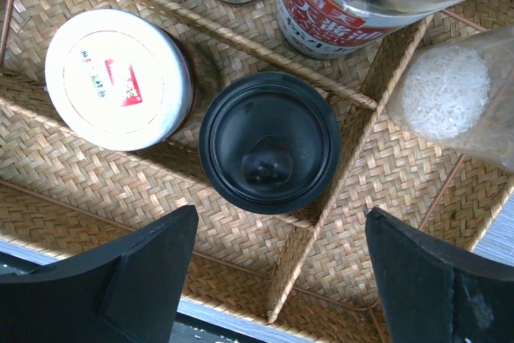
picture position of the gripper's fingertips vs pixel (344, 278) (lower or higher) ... Higher.
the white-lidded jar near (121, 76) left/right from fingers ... Left by 69 mm.
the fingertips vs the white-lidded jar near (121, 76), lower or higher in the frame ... Lower.
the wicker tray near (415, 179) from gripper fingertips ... 152 mm.
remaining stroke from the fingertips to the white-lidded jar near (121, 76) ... 38 mm.
